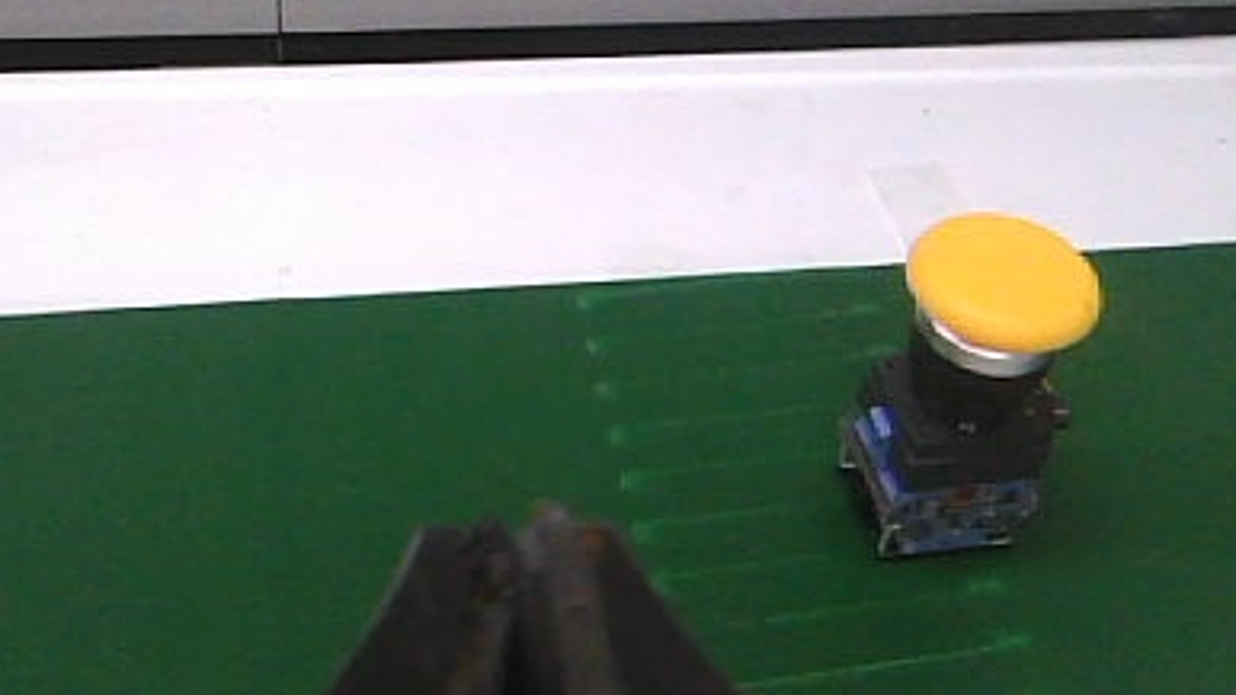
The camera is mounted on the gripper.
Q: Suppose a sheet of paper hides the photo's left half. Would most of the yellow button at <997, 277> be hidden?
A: no
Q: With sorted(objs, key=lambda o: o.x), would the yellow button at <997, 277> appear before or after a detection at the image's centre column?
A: after
